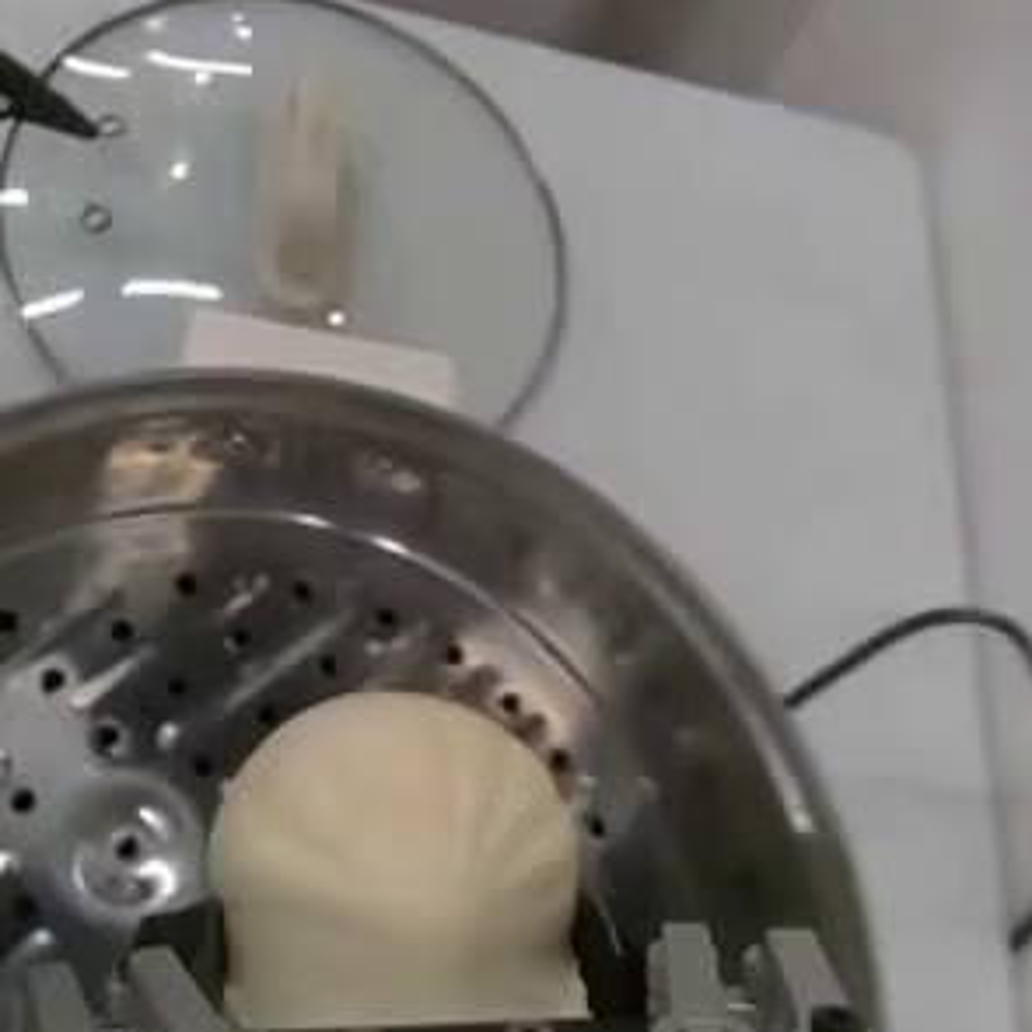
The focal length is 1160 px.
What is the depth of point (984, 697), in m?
0.56
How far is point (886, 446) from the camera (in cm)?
59.1
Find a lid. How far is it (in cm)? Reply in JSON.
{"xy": [302, 190], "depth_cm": 49.9}
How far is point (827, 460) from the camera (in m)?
0.58
